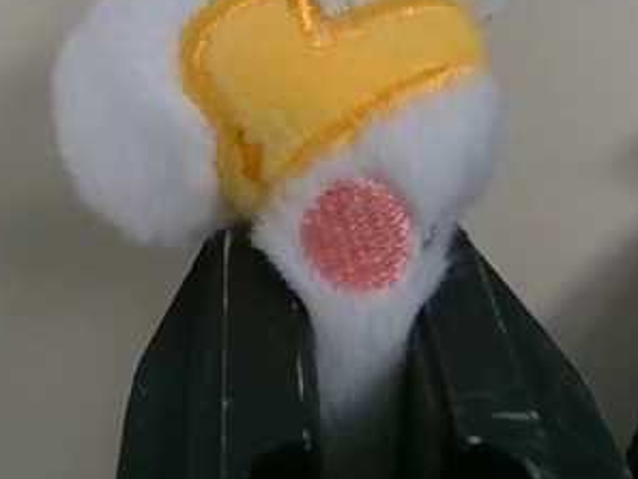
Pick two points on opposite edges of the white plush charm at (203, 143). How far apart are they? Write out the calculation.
Physical size ≈ 4.2 cm
Endpoints: (54, 96), (453, 223)
Apparent size = √((453 − 54)² + (223 − 96)²) = 419 px
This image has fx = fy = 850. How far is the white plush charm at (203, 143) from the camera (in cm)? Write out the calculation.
Depth = focal length × physical size ÷ apparent size = 850 × 4.2 ÷ 419 = 8.5 cm
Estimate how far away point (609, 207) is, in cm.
13.6
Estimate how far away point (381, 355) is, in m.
0.07
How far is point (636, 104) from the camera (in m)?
0.14
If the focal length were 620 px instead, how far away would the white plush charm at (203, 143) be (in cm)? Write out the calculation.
Depth = focal length × physical size ÷ apparent size = 620 × 4.2 ÷ 419 = 6.2 cm
